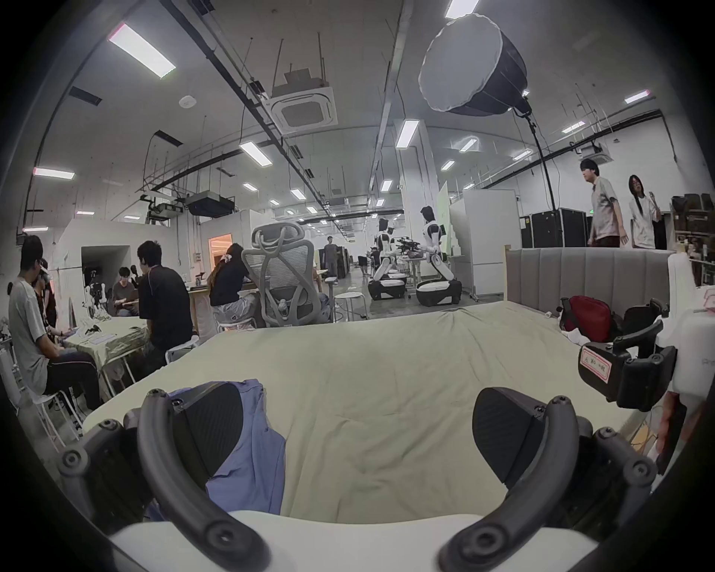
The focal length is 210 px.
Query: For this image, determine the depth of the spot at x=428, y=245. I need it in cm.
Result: Depth: 300.5 centimetres.
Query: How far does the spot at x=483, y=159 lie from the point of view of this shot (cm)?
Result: Maybe 610.4 centimetres.
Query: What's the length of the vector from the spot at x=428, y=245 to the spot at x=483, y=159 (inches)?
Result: 248.4 inches
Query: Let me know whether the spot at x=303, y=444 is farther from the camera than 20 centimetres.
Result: yes
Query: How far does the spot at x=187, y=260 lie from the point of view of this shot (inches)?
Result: About 223.6 inches.
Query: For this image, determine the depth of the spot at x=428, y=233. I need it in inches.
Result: Looks like 118.8 inches.
